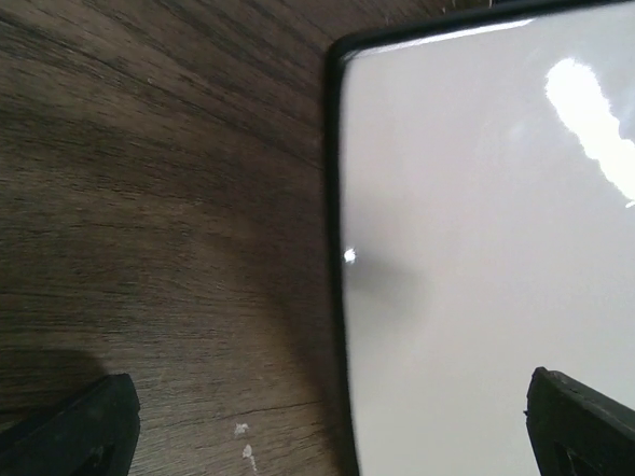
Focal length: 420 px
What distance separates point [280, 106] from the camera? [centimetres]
14.6 cm
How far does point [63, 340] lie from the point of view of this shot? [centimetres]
9.0 cm
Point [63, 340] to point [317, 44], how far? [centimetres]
13.3 cm
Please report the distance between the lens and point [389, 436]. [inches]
6.1 in
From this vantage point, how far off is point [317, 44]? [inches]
6.4 in
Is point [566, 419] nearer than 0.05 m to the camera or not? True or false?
false
